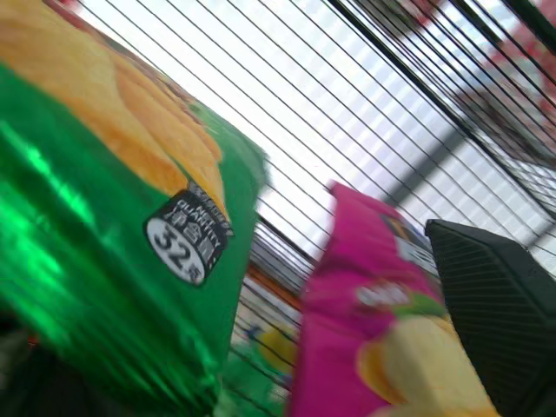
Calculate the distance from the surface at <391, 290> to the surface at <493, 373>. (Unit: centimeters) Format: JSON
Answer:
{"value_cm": 9.6}
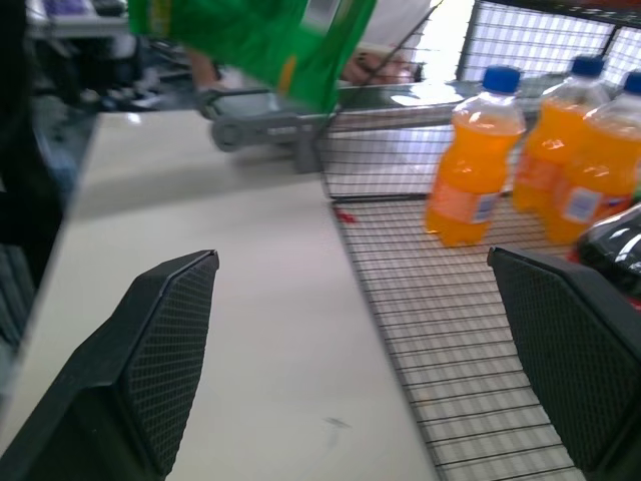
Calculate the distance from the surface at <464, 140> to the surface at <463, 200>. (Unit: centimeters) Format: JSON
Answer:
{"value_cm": 5.4}
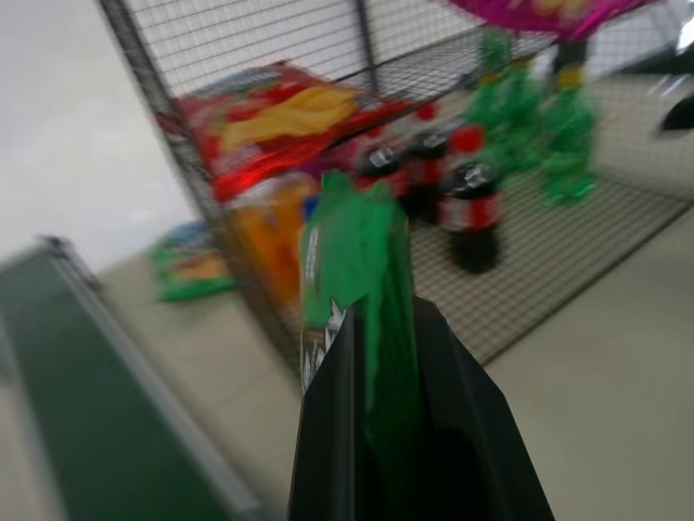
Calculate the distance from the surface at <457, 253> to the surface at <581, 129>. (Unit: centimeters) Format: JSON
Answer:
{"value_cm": 19.9}
